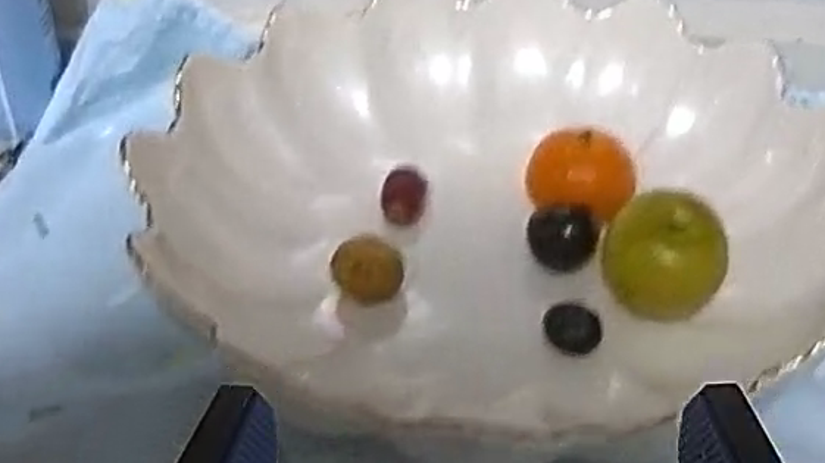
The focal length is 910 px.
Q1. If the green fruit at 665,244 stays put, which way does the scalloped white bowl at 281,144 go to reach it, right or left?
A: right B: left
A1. A

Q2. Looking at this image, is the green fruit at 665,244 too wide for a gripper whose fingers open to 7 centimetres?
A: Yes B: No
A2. B

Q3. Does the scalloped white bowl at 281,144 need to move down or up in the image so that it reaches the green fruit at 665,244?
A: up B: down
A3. B

